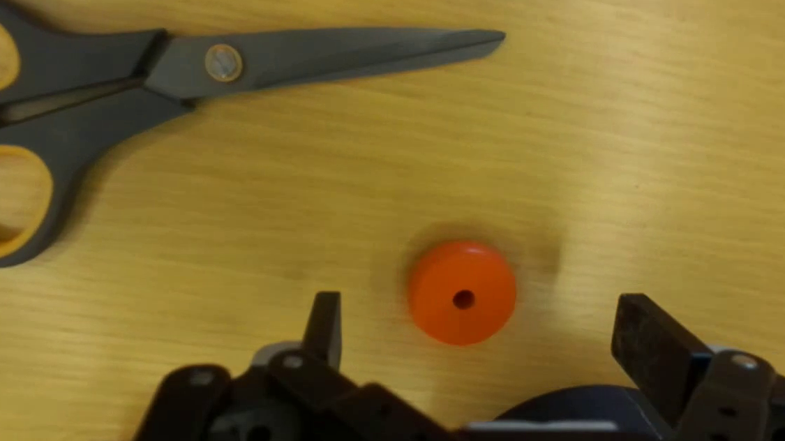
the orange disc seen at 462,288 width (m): 0.036
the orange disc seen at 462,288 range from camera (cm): 17.2
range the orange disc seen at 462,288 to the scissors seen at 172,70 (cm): 11.1
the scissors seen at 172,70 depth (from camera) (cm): 14.4
